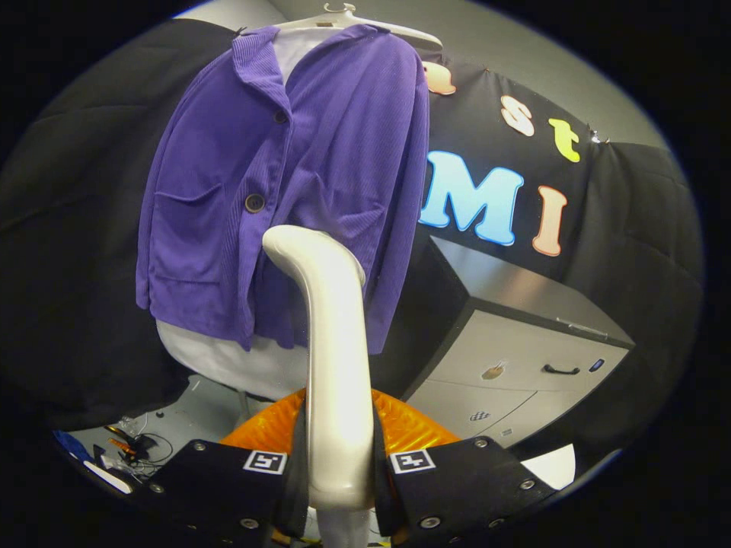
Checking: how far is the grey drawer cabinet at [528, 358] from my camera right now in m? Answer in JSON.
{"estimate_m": 0.294}

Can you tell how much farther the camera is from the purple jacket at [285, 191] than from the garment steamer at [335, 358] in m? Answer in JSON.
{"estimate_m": 0.122}

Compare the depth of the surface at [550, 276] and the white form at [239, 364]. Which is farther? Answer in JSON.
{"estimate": "surface at [550, 276]"}

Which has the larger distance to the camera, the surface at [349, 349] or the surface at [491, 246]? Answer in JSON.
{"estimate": "surface at [491, 246]"}

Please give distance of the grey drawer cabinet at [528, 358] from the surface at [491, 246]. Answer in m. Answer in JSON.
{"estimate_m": 0.588}

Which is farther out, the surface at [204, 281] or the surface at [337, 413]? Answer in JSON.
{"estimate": "surface at [204, 281]"}

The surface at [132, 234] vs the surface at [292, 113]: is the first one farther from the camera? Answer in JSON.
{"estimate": true}

